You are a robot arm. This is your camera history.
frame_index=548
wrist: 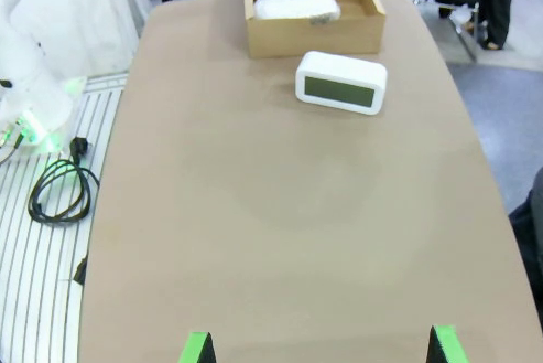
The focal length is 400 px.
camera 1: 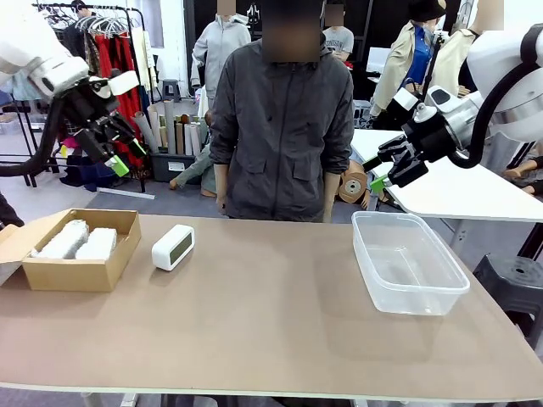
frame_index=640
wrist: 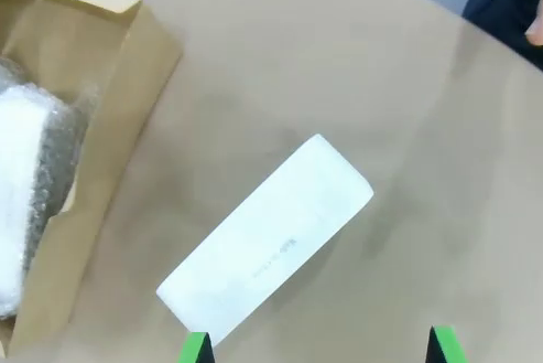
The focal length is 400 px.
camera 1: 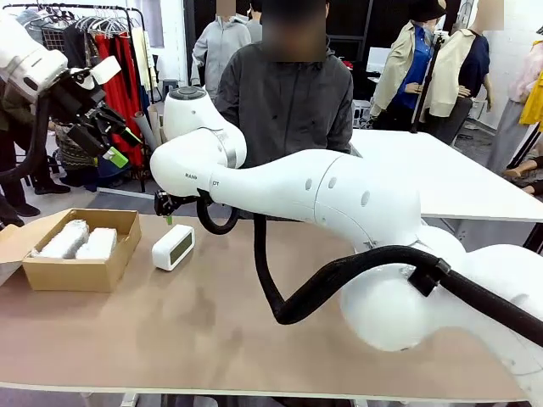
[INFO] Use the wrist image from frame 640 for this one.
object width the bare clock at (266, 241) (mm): 47
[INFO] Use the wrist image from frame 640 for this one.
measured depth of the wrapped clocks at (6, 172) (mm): 197
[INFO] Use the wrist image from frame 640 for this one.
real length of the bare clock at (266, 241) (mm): 130
